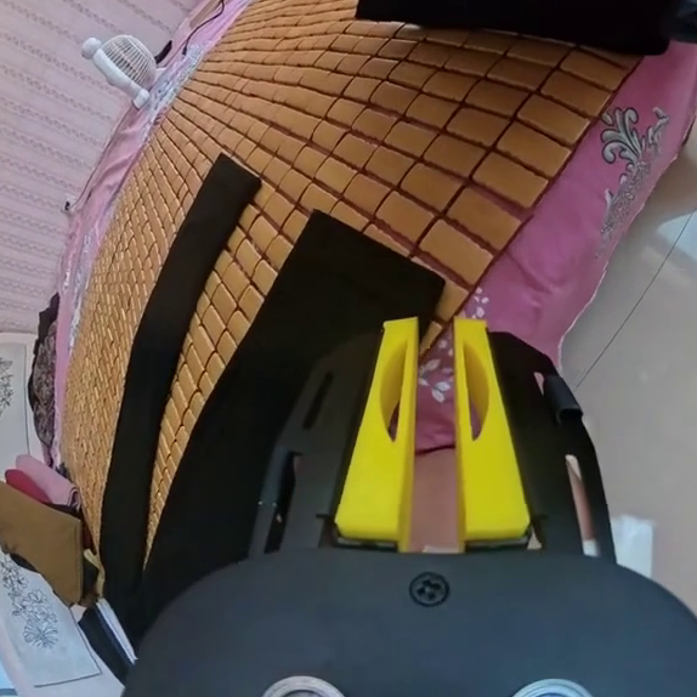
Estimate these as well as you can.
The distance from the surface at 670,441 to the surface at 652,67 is 0.57 m.
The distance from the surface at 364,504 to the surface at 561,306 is 0.20 m.
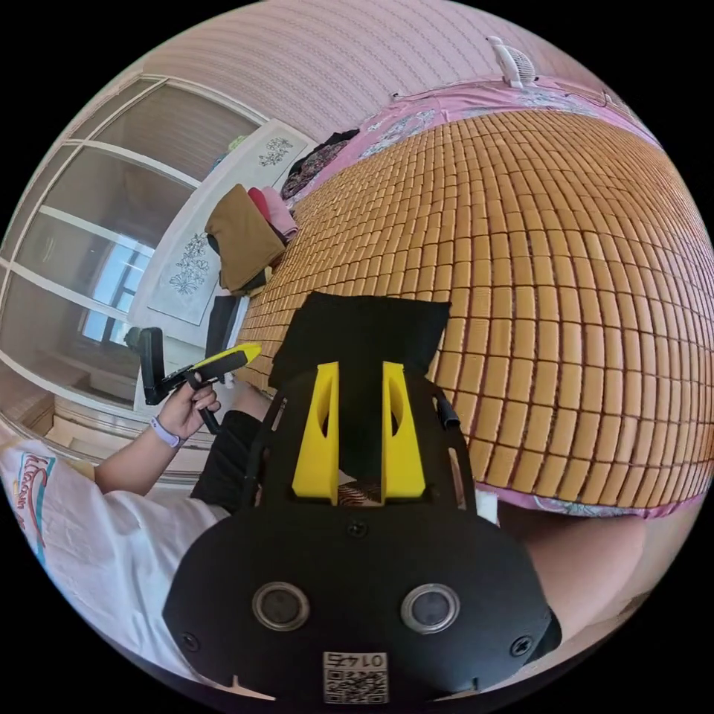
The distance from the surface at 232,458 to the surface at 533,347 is 0.50 m.
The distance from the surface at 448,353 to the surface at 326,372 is 0.14 m.
